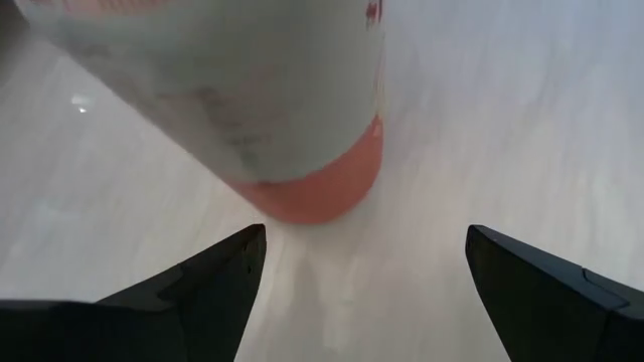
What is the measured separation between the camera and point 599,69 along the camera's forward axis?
0.151 m

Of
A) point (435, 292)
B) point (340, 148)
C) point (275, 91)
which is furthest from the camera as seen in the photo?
point (435, 292)

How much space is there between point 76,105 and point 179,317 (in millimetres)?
191

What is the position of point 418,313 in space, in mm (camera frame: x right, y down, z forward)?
(36, 50, 126)

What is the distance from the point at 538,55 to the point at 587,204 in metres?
0.076

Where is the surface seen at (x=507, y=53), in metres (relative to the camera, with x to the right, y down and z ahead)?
(0.091, -0.066, 0.161)

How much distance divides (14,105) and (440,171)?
0.250 metres

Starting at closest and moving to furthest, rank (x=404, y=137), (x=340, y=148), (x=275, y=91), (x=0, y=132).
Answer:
1. (x=275, y=91)
2. (x=340, y=148)
3. (x=404, y=137)
4. (x=0, y=132)

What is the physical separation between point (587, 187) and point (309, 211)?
115mm

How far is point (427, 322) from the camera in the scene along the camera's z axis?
0.408 feet

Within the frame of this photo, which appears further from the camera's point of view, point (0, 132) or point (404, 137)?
point (0, 132)

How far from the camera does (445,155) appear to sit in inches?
5.79

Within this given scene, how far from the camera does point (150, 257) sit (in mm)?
150

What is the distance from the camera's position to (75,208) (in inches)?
6.50

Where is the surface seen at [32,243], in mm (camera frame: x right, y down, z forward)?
(-146, 30, 161)

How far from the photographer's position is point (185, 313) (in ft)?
0.203

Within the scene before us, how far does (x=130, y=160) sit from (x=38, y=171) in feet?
0.180

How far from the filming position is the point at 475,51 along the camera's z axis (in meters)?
0.164

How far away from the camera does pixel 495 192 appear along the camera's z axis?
13.8 cm

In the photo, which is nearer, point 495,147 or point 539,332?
point 539,332

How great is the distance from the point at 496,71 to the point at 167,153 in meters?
0.171

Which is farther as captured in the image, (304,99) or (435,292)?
(435,292)

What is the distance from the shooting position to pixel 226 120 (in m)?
0.065
